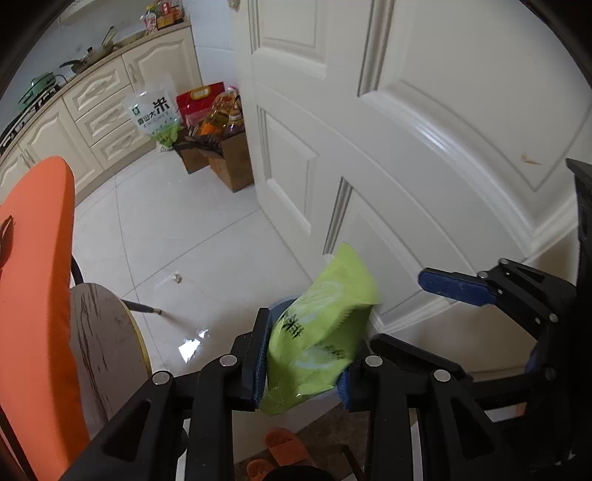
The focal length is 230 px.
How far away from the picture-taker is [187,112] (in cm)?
92.9

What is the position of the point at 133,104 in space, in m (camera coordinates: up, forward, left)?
(0.883, 0.915, 0.974)

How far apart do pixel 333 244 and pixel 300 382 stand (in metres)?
0.427

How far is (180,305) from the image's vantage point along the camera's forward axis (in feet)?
2.728

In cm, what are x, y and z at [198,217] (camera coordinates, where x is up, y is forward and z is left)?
(17.4, 102.0, 46.5)

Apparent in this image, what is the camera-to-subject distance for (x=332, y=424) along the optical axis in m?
0.696

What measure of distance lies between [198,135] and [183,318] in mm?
771

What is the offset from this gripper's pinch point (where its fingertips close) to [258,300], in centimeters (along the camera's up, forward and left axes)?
(-13.8, 72.1, 15.0)

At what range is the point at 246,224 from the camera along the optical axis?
0.994 metres

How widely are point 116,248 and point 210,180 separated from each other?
0.624m

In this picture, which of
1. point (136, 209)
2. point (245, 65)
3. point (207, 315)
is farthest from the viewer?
point (136, 209)

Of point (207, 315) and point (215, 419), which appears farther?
point (207, 315)

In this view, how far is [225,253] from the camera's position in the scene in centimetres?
93.5

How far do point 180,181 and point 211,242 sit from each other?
479 mm

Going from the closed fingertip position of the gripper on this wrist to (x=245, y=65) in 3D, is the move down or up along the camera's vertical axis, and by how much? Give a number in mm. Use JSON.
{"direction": "up", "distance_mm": 445}

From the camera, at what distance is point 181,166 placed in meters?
1.186

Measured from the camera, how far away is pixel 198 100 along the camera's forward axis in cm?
90.7

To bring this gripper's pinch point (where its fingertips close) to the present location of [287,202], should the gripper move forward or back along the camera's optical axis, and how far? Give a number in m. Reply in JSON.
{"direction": "forward", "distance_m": 0.486}

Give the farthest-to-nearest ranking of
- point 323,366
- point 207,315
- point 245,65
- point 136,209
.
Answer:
point 136,209
point 207,315
point 245,65
point 323,366

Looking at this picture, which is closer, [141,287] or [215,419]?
[215,419]

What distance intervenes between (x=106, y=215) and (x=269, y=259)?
107.8 cm

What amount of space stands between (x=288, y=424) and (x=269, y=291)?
50.2 cm

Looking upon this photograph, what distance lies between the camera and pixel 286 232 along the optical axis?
776 millimetres

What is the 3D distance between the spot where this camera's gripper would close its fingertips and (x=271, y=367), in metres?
0.047

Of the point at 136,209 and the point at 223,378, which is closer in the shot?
the point at 223,378

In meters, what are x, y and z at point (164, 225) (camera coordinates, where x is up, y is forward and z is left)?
(0.138, 1.003, 0.652)

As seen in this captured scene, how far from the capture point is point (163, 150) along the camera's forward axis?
1.265 metres
